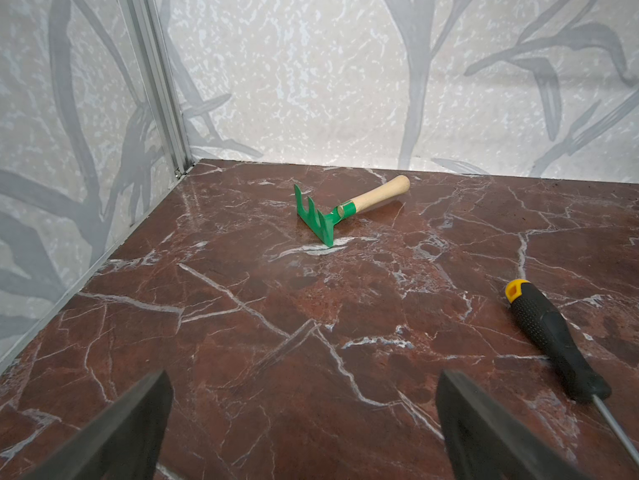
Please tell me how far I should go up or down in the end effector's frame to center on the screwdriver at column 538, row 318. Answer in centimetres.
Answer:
down 6.3
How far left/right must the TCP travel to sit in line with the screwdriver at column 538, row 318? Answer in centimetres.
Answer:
right 17.7
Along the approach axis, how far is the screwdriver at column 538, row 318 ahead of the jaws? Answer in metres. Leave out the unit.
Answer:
0.096
